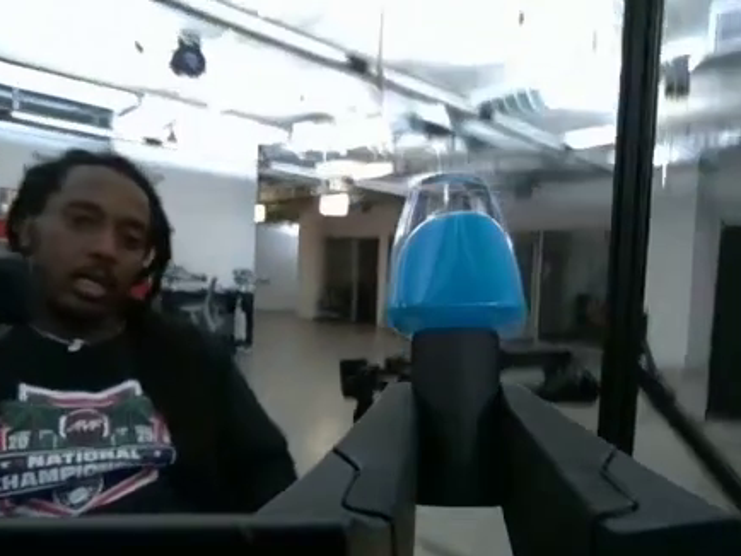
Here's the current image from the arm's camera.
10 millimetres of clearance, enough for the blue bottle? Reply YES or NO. NO
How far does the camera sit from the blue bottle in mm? The blue bottle sits about 94 millimetres away.
